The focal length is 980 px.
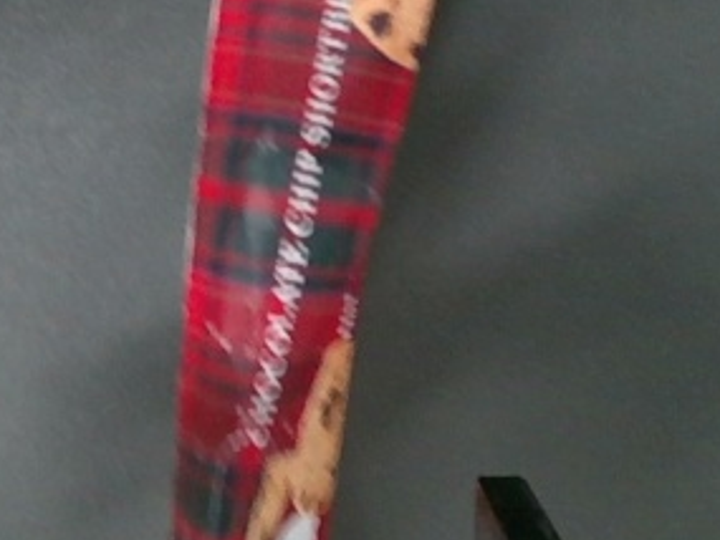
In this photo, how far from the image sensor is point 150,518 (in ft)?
0.909

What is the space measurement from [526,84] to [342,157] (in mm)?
109

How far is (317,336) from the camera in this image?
0.586 ft

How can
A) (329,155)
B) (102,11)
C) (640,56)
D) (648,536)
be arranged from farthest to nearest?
1. (648,536)
2. (640,56)
3. (102,11)
4. (329,155)

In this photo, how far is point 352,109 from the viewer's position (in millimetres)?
172

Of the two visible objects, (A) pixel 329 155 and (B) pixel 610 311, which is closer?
(A) pixel 329 155

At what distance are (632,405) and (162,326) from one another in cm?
13.3

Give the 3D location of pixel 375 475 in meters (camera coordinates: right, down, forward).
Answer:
(0.003, 0.057, 0.282)

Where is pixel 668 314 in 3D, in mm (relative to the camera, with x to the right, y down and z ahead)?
(84, 11, 284)

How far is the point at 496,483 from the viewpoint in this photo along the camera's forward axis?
0.148m

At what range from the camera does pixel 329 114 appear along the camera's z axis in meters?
0.170

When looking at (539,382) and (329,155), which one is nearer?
(329,155)

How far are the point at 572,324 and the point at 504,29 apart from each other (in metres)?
0.083

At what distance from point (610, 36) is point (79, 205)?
150 mm

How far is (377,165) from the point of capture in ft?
0.580

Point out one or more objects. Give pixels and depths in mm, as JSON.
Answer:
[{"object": "long dark-red plaid cookie box", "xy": [299, 283], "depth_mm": 174}]

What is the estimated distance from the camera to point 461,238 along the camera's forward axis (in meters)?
0.272

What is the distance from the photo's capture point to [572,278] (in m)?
0.278
